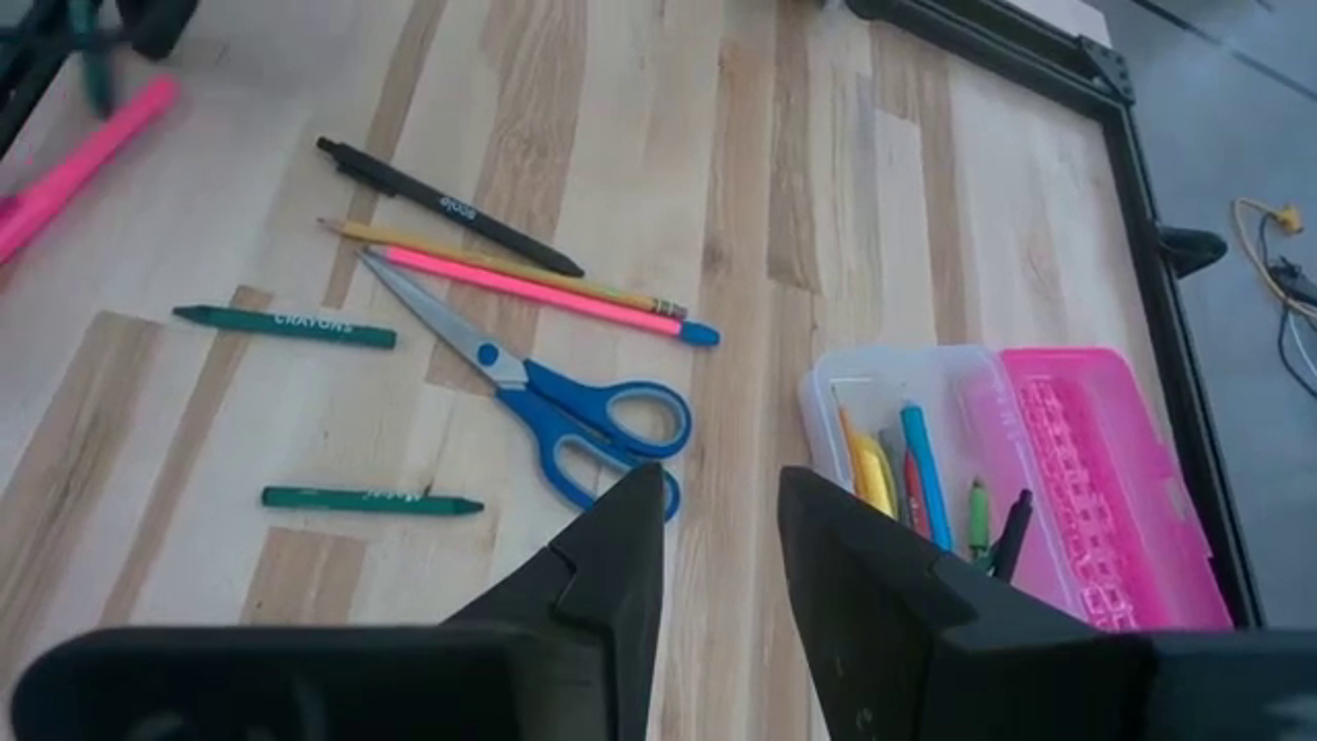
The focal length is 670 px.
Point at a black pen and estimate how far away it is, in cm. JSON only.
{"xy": [363, 167], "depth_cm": 33.0}
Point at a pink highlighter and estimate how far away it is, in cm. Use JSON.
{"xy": [33, 206], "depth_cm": 27.4}
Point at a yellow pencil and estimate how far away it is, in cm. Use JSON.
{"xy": [354, 229], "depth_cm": 32.1}
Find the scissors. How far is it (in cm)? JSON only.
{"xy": [564, 408], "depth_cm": 32.6}
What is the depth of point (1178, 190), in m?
2.442
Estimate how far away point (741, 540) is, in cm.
34.4
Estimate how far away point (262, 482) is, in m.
0.273
